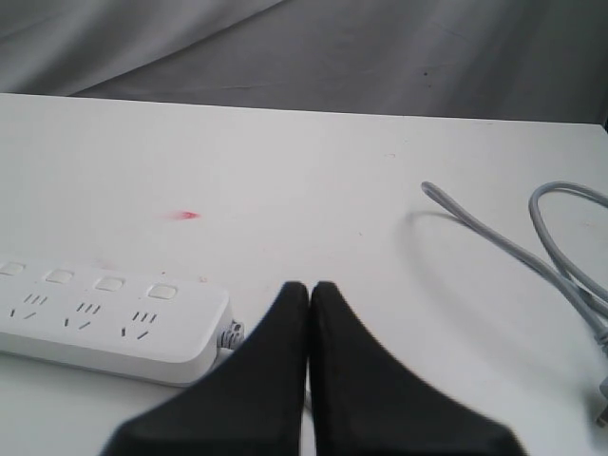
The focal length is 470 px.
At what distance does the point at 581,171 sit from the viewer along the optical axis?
0.543m

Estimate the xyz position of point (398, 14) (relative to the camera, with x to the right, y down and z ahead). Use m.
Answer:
(0.226, -0.459, 1.118)

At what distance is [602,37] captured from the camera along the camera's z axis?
1079mm

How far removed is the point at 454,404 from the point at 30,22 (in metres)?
1.429

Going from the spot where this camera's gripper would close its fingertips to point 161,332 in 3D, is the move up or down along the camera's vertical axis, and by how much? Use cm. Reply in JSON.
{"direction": "down", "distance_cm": 4.7}

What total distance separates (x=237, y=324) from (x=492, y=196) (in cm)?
31.6

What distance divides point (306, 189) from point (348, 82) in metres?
0.774

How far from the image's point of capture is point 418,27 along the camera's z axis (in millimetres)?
1127

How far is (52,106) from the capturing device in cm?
72.6

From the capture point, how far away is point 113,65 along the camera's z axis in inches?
49.21

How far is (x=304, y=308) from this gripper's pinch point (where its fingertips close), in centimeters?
2.3

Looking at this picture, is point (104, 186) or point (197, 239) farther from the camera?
point (104, 186)

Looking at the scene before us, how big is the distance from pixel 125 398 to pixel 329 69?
1.036 meters

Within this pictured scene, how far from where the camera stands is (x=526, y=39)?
110.9cm

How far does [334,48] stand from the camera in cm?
117.4

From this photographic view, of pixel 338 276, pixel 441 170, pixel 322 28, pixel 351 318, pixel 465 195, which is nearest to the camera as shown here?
pixel 351 318

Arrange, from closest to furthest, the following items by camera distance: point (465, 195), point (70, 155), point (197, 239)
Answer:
point (197, 239)
point (465, 195)
point (70, 155)

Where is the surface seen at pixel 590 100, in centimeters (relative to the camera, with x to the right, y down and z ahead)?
(70.0, -26.3, 115.3)

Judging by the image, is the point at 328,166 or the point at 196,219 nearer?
the point at 196,219

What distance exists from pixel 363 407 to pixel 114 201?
482mm

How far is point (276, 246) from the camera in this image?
0.431 meters

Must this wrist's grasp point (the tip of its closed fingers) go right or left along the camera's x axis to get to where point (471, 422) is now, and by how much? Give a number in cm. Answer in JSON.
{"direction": "right", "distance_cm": 1.9}

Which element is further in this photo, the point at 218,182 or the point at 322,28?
the point at 322,28

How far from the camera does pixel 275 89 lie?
4.084ft

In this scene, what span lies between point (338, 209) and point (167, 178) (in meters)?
0.203

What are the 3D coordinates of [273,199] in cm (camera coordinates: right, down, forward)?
(-3.2, -1.0, 49.9)

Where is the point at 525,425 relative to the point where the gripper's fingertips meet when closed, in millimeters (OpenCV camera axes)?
(132, 97, 164)
